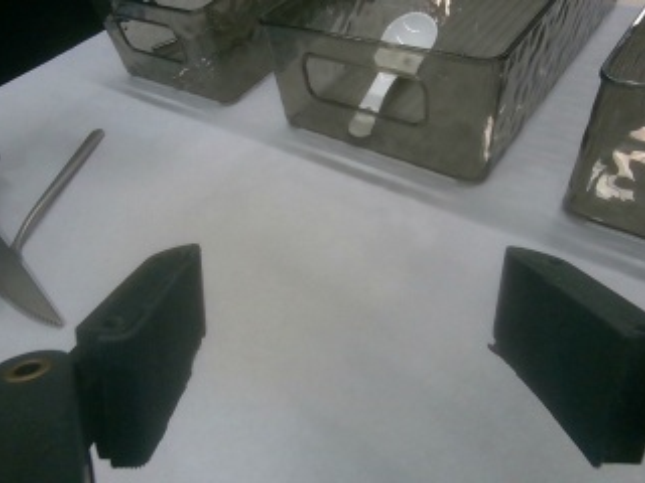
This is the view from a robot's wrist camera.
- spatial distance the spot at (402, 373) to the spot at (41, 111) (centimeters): 41.0
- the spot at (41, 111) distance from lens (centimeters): 40.3
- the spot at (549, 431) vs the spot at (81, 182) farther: spot at (81, 182)
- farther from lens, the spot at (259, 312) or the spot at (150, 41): spot at (150, 41)
